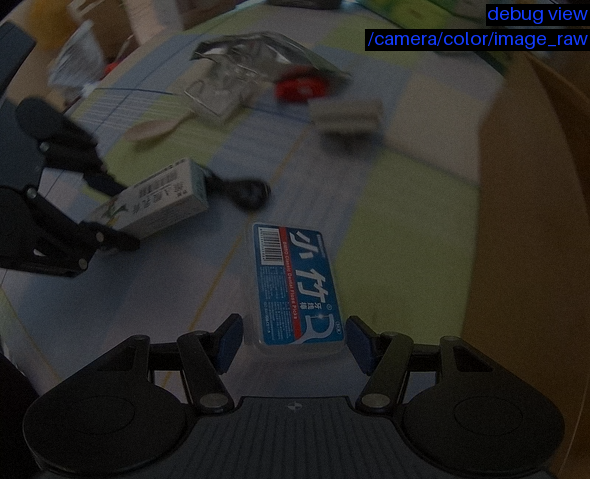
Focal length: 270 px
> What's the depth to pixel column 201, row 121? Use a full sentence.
Seen from the camera, pixel column 201, row 121 lies at a depth of 0.268 m.
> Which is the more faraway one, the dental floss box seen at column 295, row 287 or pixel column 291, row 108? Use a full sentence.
Between the dental floss box seen at column 295, row 287 and pixel column 291, row 108, the greater distance from the camera belongs to pixel column 291, row 108.
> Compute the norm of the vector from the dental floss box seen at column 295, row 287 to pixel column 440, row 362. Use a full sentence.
The distance of the dental floss box seen at column 295, row 287 from pixel column 440, row 362 is about 0.082 m.
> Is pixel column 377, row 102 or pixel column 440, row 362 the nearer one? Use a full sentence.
Looking at pixel column 377, row 102 and pixel column 440, row 362, what sits nearer the lens is pixel column 440, row 362.
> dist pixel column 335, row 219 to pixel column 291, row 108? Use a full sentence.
Taking depth into account, pixel column 335, row 219 and pixel column 291, row 108 are 0.141 m apart.
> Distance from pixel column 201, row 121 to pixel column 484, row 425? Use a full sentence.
The real-world distance between pixel column 484, row 425 and pixel column 201, row 121 is approximately 0.325 m.
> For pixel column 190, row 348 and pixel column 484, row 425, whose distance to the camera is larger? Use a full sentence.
Seen from the camera, of pixel column 190, row 348 and pixel column 484, row 425 the further one is pixel column 190, row 348.
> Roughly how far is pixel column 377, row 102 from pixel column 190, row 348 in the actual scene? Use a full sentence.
Going straight from pixel column 377, row 102 to pixel column 190, row 348 covers 0.213 m.
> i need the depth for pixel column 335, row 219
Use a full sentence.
The camera sees pixel column 335, row 219 at a depth of 0.218 m.
